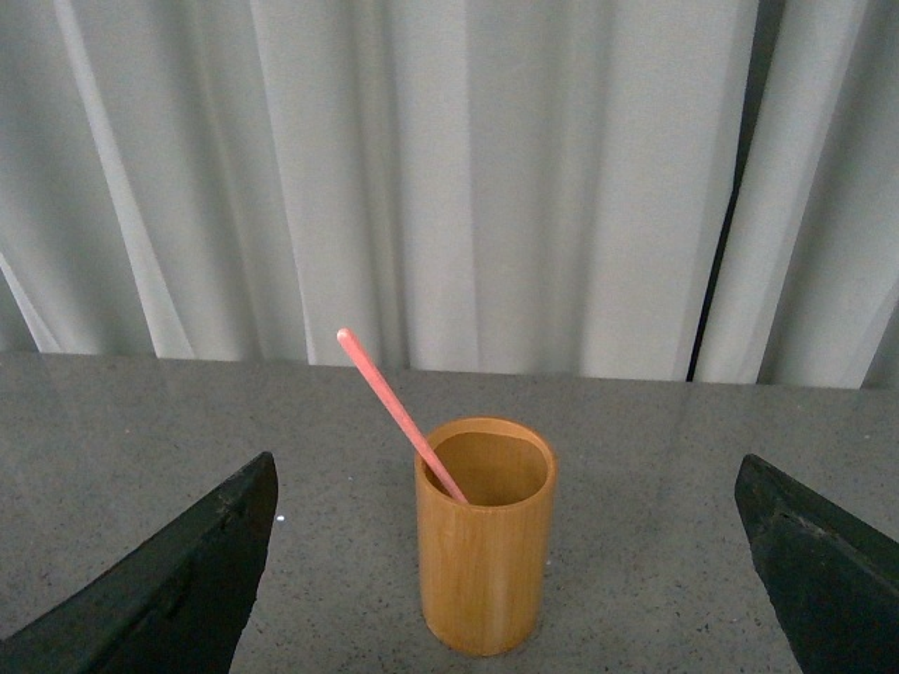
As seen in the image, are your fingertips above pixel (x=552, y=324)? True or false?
false
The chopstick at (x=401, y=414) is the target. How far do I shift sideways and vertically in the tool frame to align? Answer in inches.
left: 1.4 inches and down: 4.7 inches
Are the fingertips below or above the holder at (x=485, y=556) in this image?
above
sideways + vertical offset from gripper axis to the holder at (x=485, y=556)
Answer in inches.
right: 0.4 inches and down: 7.3 inches
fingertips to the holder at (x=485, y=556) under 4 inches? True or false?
false
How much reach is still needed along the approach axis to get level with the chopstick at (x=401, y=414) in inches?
6.8 inches
